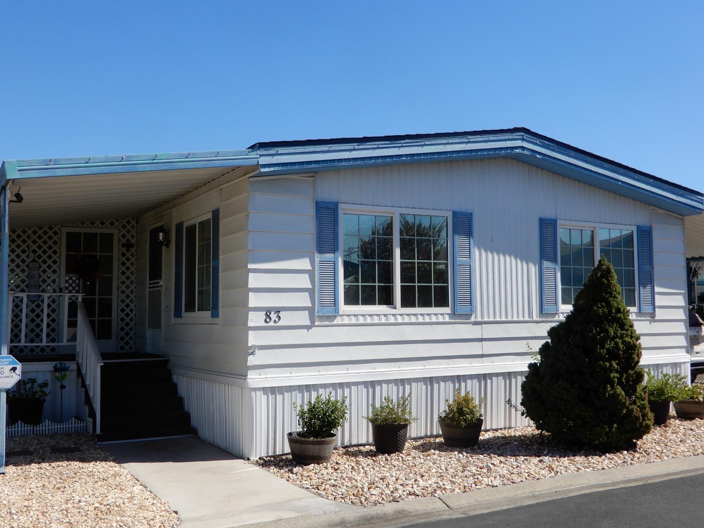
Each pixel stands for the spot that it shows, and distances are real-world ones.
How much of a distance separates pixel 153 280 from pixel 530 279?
592 cm

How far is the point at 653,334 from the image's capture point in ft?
36.2

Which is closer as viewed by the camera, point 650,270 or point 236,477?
point 236,477

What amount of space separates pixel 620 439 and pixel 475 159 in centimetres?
417

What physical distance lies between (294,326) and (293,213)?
1345mm

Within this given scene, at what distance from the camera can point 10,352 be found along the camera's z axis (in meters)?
10.9

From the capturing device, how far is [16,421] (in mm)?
9219

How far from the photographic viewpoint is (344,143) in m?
8.34

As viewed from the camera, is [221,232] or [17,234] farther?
[17,234]

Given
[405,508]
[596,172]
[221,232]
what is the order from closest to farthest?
[405,508] → [221,232] → [596,172]

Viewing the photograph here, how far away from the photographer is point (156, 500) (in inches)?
239

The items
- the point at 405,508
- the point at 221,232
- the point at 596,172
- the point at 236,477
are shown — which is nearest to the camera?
the point at 405,508

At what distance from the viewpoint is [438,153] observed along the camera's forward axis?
905 cm

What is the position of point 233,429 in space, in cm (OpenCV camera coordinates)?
(-140, 195, 801)

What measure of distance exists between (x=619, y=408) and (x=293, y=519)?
4.11m

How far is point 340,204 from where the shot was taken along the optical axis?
846 centimetres

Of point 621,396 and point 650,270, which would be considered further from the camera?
point 650,270

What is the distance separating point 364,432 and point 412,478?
5.84 ft

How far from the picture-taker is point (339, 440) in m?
8.27

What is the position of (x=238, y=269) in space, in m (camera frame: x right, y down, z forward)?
(-1.35, 0.06, 8.08)

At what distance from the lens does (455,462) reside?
294 inches

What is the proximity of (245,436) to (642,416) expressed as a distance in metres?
4.56

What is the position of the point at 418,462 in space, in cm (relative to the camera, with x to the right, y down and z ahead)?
(73, 217, 743)
